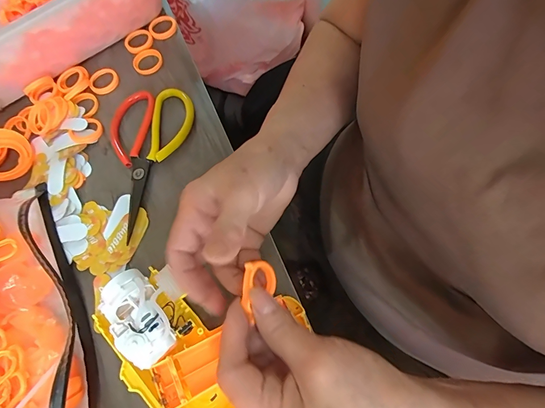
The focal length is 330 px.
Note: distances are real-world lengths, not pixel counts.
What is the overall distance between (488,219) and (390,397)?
108 mm

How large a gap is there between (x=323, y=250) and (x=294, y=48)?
0.459 metres

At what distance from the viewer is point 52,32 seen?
0.349 m

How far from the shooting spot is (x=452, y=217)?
20.4 cm

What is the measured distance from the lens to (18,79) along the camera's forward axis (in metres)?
0.371

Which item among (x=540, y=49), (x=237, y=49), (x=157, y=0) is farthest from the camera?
(x=237, y=49)

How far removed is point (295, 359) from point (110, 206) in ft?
0.824

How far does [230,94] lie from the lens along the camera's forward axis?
711 mm

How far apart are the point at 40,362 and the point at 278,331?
194 mm

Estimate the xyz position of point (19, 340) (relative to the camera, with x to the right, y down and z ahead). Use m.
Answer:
(-0.198, 0.107, 0.248)

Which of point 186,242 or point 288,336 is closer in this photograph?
point 288,336

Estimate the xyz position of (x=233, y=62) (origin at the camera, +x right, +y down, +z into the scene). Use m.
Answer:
(-0.075, -0.266, 0.629)

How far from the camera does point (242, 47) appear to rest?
0.598 m

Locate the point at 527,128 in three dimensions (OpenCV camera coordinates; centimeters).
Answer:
(12.4, -3.7, 17.2)

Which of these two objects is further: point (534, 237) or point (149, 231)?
point (149, 231)

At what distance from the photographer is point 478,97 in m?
0.184

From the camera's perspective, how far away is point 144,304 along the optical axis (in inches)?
9.84

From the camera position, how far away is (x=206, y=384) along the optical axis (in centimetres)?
24.8

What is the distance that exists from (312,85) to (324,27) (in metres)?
0.083

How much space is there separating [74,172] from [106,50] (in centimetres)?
17.9

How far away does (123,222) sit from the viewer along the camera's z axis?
0.317 meters

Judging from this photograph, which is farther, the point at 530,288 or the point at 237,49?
the point at 237,49

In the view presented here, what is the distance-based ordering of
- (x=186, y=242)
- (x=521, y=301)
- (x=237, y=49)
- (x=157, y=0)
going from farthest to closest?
(x=237, y=49), (x=157, y=0), (x=186, y=242), (x=521, y=301)
